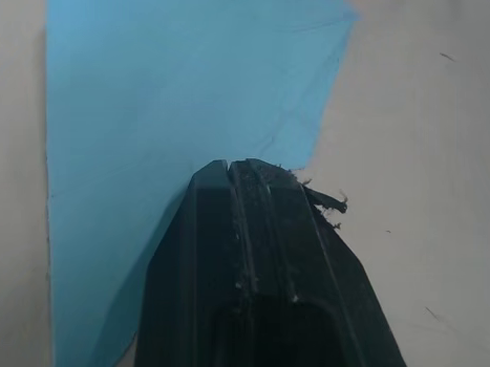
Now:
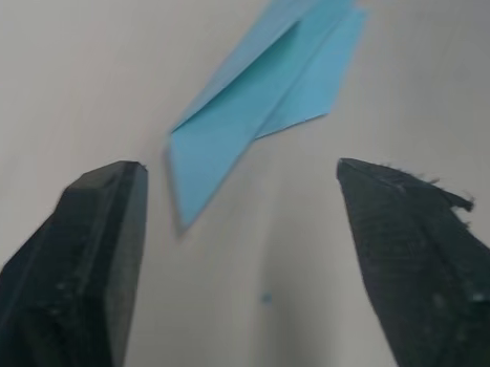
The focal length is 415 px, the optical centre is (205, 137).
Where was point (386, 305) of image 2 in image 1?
on the gripper
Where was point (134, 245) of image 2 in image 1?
on the gripper
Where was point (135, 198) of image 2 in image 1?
on the gripper
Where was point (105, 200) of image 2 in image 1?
on the gripper
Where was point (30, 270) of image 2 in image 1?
on the gripper
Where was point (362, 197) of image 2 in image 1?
on the gripper
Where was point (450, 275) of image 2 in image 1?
on the gripper
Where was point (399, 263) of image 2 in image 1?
on the gripper
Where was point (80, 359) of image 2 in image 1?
on the gripper
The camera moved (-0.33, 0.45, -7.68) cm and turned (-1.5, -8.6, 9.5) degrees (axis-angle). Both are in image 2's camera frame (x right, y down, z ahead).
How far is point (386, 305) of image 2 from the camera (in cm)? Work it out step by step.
Match in image 1: it moves with the camera, so can't triangulate
Estimated depth ≈ 7.5 cm
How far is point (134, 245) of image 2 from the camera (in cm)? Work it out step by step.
Match in image 1: it moves with the camera, so can't triangulate
Estimated depth ≈ 8.0 cm
